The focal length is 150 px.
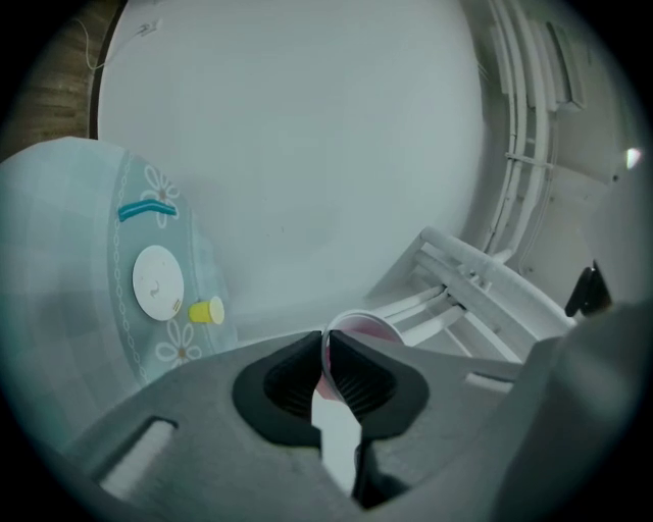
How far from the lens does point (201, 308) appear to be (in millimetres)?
321

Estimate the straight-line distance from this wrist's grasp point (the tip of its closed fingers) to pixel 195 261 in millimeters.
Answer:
501

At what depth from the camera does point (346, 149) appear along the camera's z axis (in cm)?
62.8

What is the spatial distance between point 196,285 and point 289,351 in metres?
0.475

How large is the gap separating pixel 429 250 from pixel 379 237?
1.853 ft

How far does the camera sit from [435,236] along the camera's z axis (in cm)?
95.1

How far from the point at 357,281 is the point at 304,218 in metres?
0.599

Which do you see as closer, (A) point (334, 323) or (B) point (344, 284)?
(A) point (334, 323)

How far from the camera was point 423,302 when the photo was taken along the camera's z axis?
0.848m

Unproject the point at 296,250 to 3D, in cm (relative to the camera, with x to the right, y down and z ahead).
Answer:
(-15.9, -3.8, 81.0)

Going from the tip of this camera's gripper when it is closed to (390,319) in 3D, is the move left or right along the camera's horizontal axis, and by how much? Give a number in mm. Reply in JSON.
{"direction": "right", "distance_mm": 339}

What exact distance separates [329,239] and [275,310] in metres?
0.596

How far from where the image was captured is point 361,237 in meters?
0.898

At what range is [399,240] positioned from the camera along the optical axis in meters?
1.007

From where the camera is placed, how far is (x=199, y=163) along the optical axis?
46.6cm

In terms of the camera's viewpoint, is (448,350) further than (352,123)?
Yes

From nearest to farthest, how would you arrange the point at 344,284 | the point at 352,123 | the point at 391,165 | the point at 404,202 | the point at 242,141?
the point at 242,141, the point at 352,123, the point at 391,165, the point at 404,202, the point at 344,284

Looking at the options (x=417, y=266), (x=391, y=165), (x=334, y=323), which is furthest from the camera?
(x=417, y=266)

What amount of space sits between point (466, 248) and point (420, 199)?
0.430m

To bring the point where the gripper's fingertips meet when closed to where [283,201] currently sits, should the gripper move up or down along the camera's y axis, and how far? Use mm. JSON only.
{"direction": "up", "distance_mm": 311}

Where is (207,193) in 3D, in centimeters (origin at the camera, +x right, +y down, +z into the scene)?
(-51.1, -27.7, 53.7)

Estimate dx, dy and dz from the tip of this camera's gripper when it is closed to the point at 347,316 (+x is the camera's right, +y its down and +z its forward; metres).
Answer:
(0.010, -0.003, 0.014)

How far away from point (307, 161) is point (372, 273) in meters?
0.838

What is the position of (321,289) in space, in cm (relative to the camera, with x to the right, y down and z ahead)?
(-2.8, 21.1, 100.3)

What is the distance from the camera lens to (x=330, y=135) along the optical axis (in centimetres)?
57.7

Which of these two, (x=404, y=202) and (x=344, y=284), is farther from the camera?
(x=344, y=284)

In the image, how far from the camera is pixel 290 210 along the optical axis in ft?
2.293
